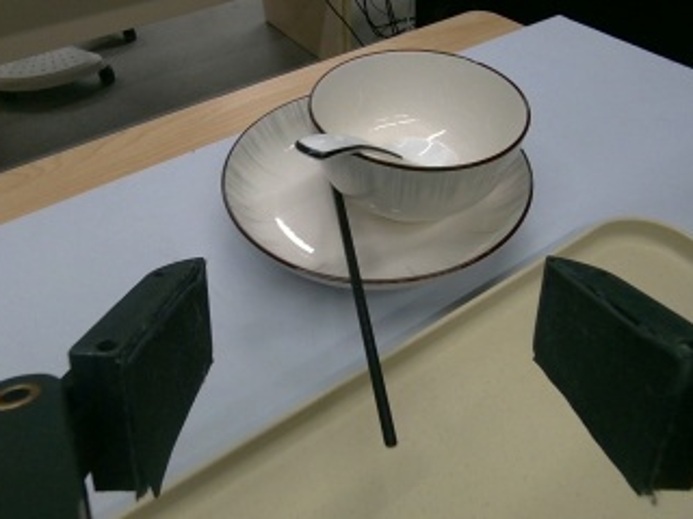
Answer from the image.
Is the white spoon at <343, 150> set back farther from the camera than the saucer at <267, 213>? No.
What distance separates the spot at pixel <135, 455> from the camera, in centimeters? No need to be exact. 7 cm, roughly.
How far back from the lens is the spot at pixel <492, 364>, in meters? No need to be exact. Roughly 0.22 m.
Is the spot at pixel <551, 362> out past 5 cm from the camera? Yes.
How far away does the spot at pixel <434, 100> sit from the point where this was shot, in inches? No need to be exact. About 11 in.
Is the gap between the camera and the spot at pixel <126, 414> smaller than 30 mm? No.
